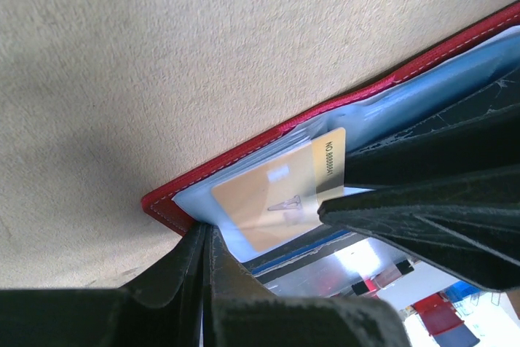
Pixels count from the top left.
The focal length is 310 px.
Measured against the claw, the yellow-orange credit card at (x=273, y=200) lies right.
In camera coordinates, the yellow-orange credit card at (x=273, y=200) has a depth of 14.3 centimeters.
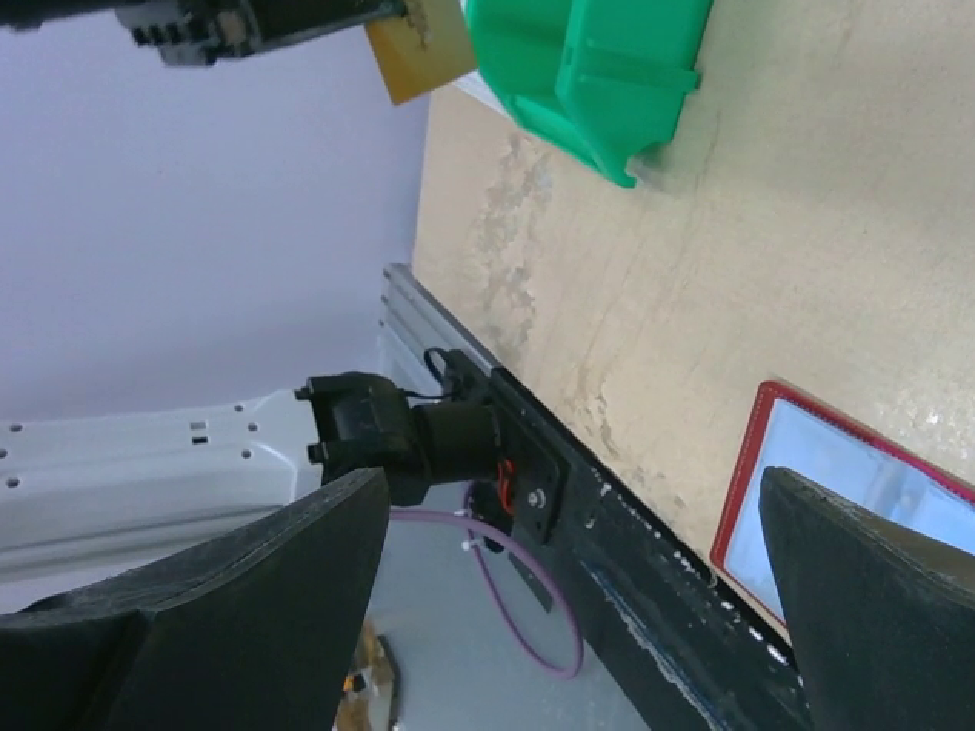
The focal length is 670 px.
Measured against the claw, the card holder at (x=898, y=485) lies right.
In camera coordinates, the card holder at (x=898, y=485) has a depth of 25.3 centimeters.
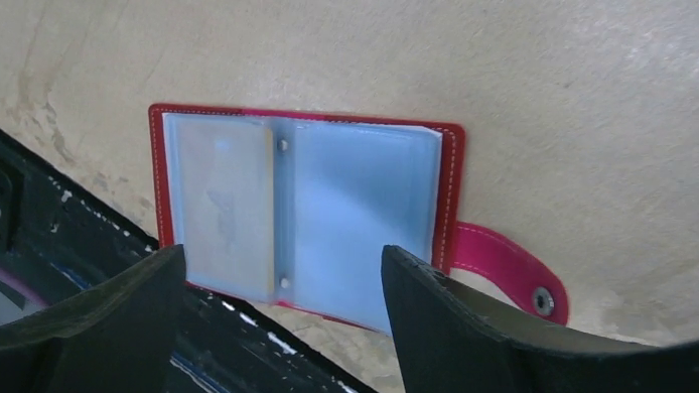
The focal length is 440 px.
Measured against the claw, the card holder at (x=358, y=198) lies right.
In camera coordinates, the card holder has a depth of 19.2 centimeters.
